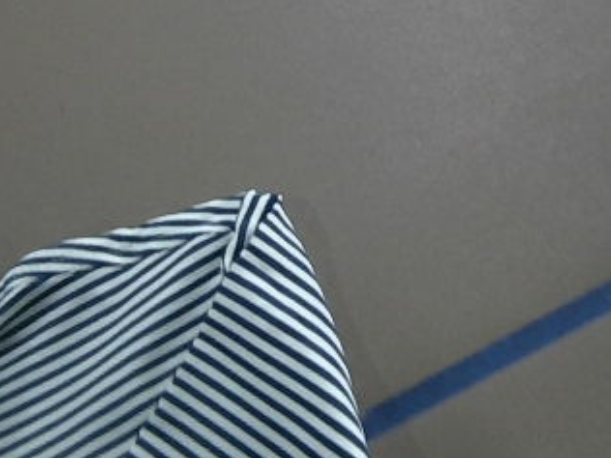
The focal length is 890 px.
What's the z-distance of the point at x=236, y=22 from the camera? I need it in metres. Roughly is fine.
0.40 metres
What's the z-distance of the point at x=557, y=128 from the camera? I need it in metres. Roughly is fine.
0.35 metres
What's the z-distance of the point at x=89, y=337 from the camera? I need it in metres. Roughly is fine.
0.37 metres
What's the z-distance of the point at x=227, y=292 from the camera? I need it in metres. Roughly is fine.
0.34 metres
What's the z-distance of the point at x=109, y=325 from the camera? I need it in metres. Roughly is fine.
0.36 metres
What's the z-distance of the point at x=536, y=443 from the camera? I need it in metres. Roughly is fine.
0.31 metres
